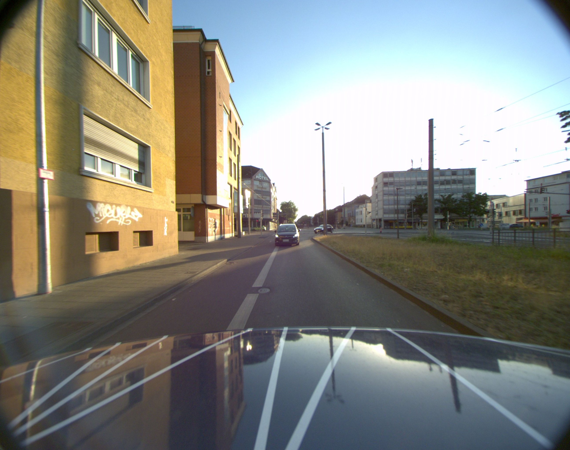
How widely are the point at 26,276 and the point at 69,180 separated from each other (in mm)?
2378

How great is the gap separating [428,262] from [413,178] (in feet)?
237

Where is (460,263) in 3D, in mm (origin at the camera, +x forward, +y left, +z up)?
(7520, -6555, -1376)

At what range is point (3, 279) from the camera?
383 cm

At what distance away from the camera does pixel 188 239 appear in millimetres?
17262

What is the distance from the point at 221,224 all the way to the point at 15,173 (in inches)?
665

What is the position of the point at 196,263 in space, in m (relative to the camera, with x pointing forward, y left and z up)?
(8.41, 3.78, -1.54)

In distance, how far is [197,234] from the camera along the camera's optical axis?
17.0 metres

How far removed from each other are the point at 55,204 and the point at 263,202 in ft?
195

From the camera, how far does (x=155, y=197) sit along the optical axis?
831cm

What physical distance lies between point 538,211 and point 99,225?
102 meters

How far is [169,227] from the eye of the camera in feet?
30.1

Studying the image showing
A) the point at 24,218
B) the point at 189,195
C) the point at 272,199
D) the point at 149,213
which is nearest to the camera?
the point at 24,218

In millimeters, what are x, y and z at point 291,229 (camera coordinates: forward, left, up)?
(17490, -436, -183)

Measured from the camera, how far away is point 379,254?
9.96 metres

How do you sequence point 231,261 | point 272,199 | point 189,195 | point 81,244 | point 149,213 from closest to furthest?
point 81,244 < point 149,213 < point 231,261 < point 189,195 < point 272,199

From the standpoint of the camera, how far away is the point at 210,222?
708 inches

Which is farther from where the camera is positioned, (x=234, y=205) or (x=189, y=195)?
(x=234, y=205)

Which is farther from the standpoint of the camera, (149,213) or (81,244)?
(149,213)

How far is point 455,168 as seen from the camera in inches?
2587

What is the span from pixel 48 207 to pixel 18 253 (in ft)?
3.61

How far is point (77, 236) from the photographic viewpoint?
204 inches
